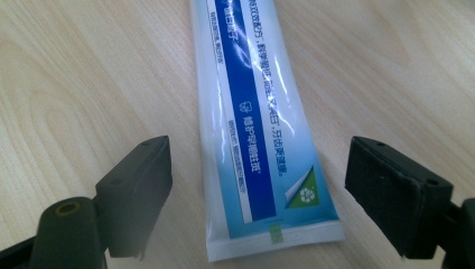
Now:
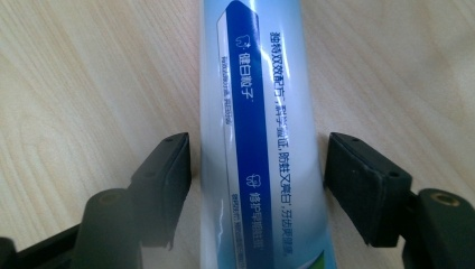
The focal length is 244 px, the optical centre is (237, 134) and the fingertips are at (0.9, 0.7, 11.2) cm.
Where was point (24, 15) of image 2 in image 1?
[36, 11]
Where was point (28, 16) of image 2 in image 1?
[40, 12]
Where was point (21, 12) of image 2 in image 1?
[33, 9]
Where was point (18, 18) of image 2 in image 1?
[30, 13]
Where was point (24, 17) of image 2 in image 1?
[36, 13]
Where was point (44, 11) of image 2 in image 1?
[54, 7]
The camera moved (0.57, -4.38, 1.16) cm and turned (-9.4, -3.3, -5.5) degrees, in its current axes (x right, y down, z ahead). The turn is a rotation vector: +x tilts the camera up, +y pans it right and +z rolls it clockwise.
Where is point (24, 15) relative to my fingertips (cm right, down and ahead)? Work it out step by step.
Match in image 1: (36, 11)
Lens distortion: small
With the camera's turn undone = (36, 11) rotated by (9.4, 3.3, 5.5) degrees = (54, -57)
Disparity in y = -57 - 15 = -72 px
Pixels from centre = -57 - 134 = -191 px
Depth = (focal length · move down - pixels from centre · move ahead) / disparity = (244 · (-4.38) - (-191) · 1.16) / (-72) = (-1068.72 - (-221.56)) / (-72) = -847.16 / (-72) = 11.8 cm
Right of the camera = (x - centre x) · depth / focal length = (24 - 237) · 11.8 / 244 = -10.3 cm
Down from the camera = (y - centre y) · depth / focal length = (15 - 134) · 11.8 / 244 = -5.8 cm
Offset = (right, down, depth) - fingertips = (-10.3, -5.8, 11.8) - (0.9, 0.7, 11.2) = (-11.2, -6.5, 0.6) cm
Between the fingers? no
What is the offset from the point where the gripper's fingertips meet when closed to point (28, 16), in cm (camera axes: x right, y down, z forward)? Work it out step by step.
Match in image 1: (40, 12)
Lens distortion: small
With the camera's turn undone = (40, 12) rotated by (9.4, 3.3, 5.5) degrees = (58, -56)
Disparity in y = -56 - 16 = -72 px
Pixels from centre = -56 - 134 = -190 px
Depth = (focal length · move down - pixels from centre · move ahead) / disparity = (244 · (-4.38) - (-190) · 1.16) / (-72) = (-1068.72 - (-220.4)) / (-72) = -848.32 / (-72) = 11.8 cm
Right of the camera = (x - centre x) · depth / focal length = (28 - 237) · 11.8 / 244 = -10.1 cm
Down from the camera = (y - centre y) · depth / focal length = (16 - 134) · 11.8 / 244 = -5.7 cm
Offset = (right, down, depth) - fingertips = (-10.1, -5.7, 11.8) - (0.9, 0.7, 11.2) = (-11.0, -6.4, 0.6) cm
Between the fingers? no
